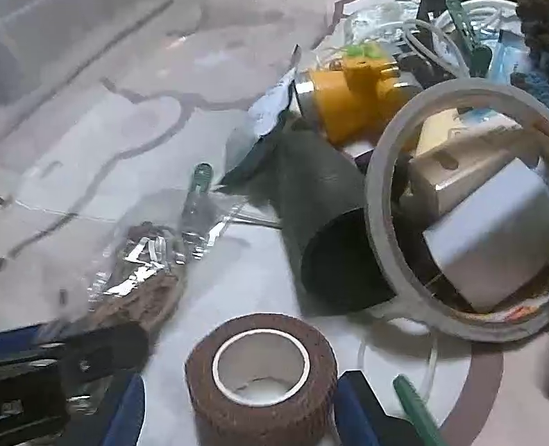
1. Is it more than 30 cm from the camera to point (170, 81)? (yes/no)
Yes
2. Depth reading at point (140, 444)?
13.3 cm
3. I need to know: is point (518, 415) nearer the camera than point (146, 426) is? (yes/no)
Yes
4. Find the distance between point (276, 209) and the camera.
21.9 cm
